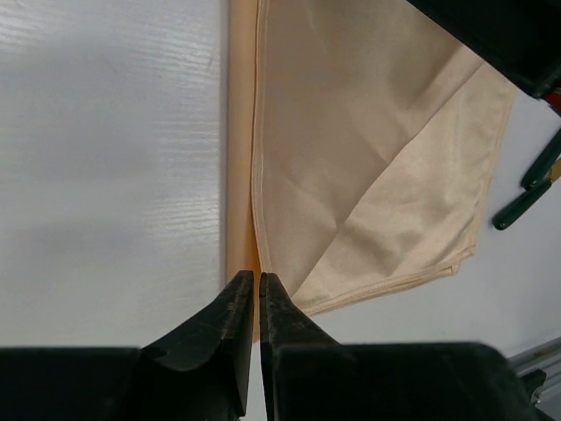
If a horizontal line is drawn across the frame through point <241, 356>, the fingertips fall above it.
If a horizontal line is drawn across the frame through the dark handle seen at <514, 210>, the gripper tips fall below it.
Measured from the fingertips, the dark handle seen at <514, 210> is 32 centimetres away.
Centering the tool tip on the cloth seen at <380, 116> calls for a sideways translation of 8 centimetres to the right.
